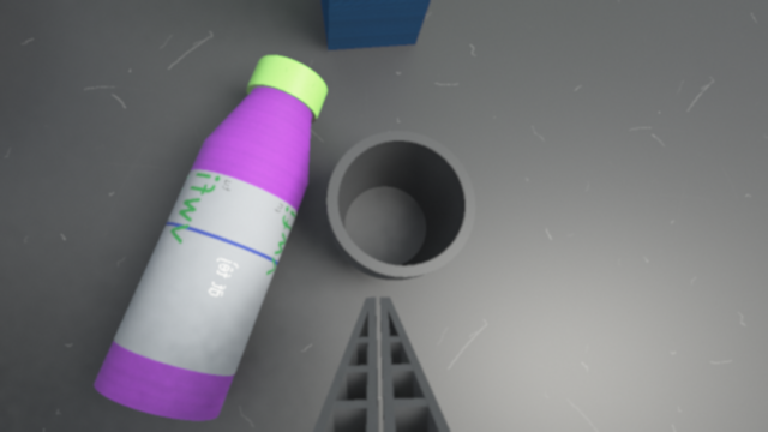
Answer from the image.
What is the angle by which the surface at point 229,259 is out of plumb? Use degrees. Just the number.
66

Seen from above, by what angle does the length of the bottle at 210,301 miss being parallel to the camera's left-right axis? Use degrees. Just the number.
72

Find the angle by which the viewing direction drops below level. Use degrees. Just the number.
76

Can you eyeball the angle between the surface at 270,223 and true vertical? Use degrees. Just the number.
41

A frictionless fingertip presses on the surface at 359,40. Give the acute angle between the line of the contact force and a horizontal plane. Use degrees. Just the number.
0

